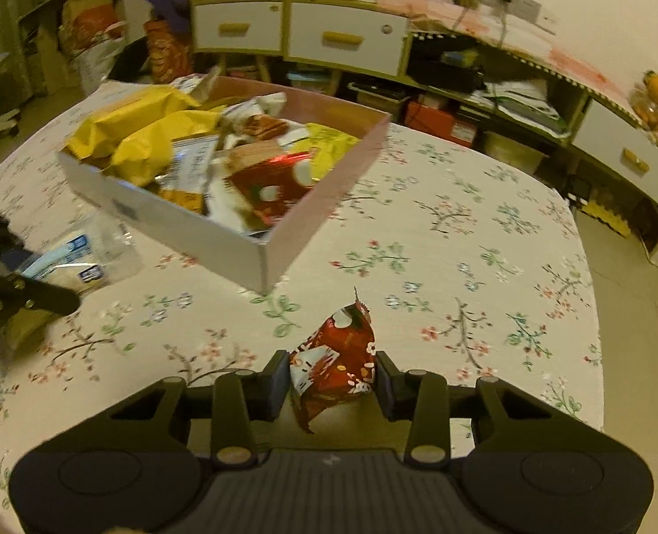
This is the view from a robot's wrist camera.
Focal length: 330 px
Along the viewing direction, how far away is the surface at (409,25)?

The camera is 72.1 centimeters from the surface at (409,25).

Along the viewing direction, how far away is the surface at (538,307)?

The camera is 20.8 centimeters from the surface at (538,307).

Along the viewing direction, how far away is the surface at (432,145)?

The camera is 33.9 centimeters from the surface at (432,145).

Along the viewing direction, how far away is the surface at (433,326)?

The camera is 19.1 centimeters from the surface at (433,326).

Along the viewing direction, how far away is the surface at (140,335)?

The camera is 16.6 centimeters from the surface at (140,335).

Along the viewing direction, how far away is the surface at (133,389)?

The camera is 14.6 centimeters from the surface at (133,389).

